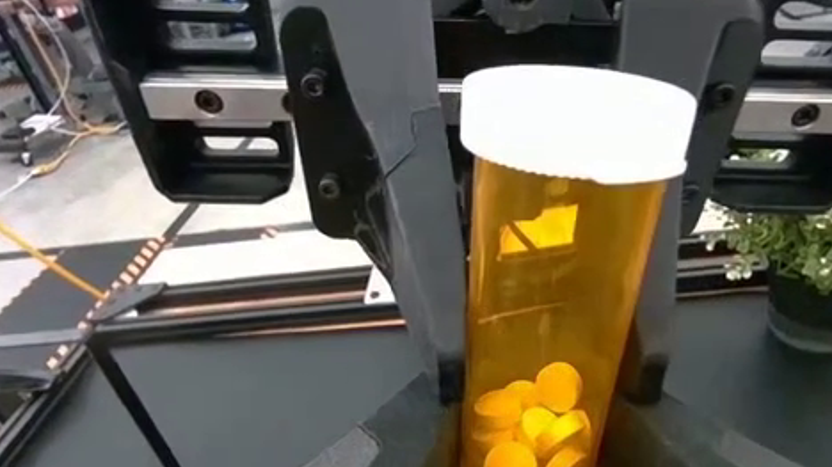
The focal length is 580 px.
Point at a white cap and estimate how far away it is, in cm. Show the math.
Pixel: (582, 123)
Edge pixels: (463, 105), (688, 139)
Apparent span = sqrt((688 - 463)^2 + (139 - 105)^2) = 228 px
Actual span: about 2.9 cm
Depth = focal length * actual span / apparent span = 580 * 2.9 / 228 = 7.4 cm
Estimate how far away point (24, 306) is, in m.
2.31
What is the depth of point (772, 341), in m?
0.47
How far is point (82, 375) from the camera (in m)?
0.55
